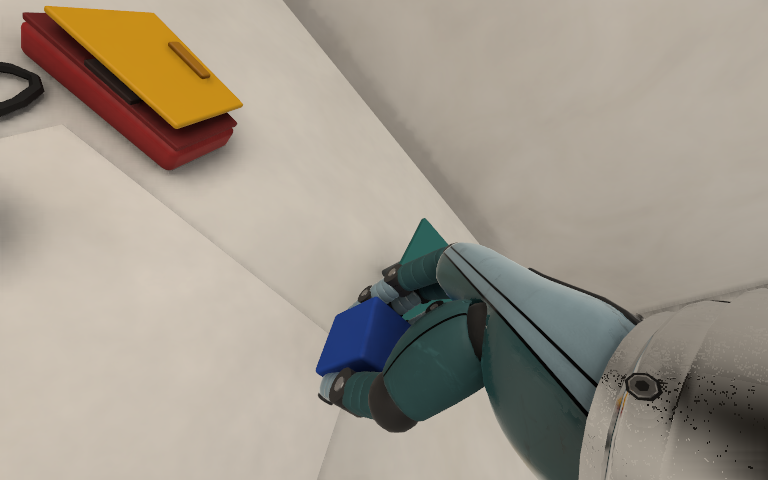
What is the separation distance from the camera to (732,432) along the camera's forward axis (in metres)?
0.029

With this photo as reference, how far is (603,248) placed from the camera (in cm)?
114.7

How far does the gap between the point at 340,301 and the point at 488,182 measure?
2.876 ft

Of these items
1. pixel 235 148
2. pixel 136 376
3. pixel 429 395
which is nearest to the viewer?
pixel 429 395

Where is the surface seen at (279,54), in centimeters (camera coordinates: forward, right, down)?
(65.2, -25.0, -44.4)

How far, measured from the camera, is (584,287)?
50.55 inches

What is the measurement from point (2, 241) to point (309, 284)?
285 millimetres

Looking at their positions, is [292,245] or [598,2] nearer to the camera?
[292,245]

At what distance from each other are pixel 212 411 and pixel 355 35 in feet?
3.494

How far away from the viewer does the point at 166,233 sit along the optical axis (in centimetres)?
30.3

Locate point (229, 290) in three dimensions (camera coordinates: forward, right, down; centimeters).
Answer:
(32.5, -18.5, 6.0)

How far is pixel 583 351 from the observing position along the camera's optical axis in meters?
0.053

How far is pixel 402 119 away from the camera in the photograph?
1028 mm

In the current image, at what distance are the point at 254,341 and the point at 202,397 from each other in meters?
0.070

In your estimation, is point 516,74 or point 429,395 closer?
point 429,395

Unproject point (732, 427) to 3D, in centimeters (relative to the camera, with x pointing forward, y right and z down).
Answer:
(2.9, 3.7, 2.0)

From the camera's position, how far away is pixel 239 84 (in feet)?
1.653

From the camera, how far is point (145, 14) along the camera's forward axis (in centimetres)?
33.4

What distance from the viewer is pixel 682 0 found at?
0.699 meters

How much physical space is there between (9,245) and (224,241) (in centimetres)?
16.4

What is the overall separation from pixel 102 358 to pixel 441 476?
484 mm

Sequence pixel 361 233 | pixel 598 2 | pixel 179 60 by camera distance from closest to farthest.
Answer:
pixel 179 60, pixel 361 233, pixel 598 2

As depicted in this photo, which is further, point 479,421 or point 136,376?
point 479,421
